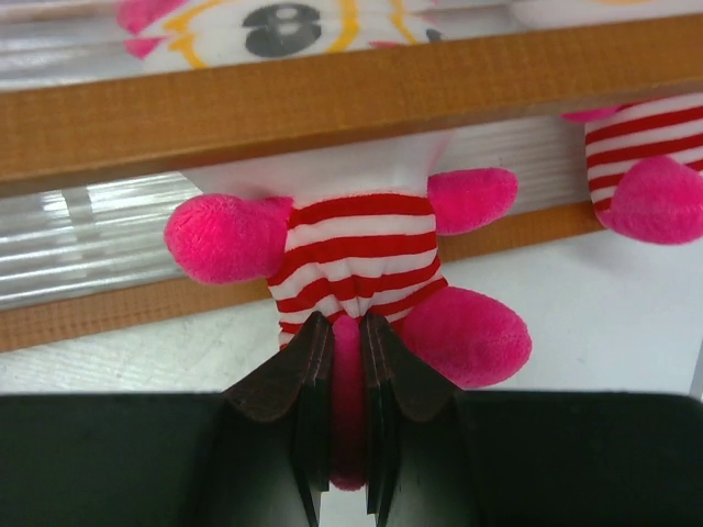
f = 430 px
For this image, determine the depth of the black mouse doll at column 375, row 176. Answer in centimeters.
Not found
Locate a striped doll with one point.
column 358, row 258
